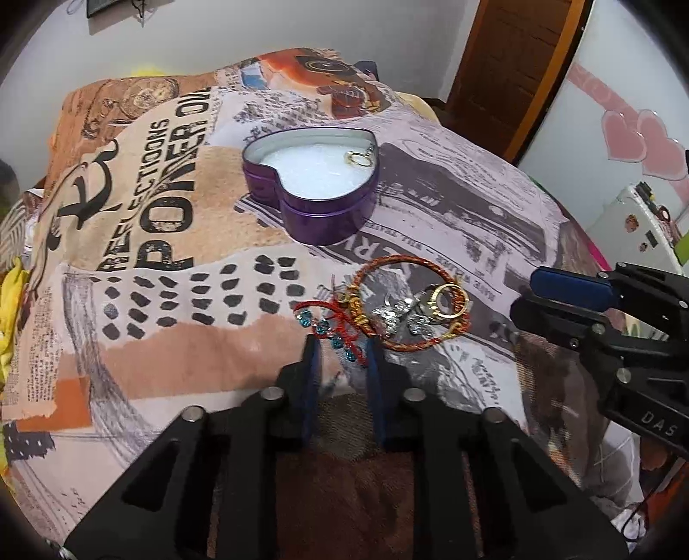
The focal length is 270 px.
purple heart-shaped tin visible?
yes
